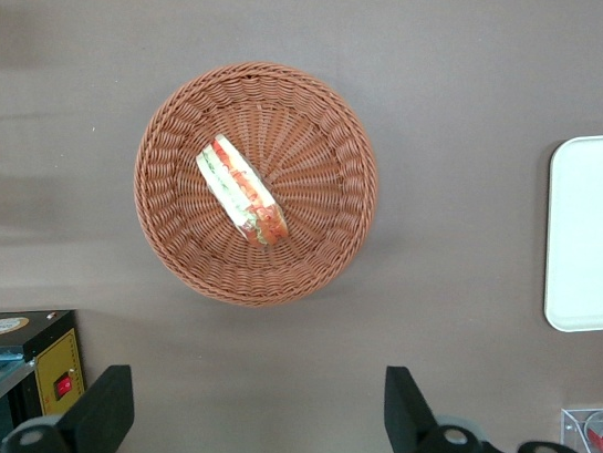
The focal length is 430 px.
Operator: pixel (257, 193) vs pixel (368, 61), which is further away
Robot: It would be pixel (368, 61).
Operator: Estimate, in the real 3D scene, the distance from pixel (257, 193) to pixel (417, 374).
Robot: About 367 mm.
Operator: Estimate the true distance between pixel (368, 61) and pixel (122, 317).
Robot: approx 484 mm
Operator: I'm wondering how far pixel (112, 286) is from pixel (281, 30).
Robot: 413 mm
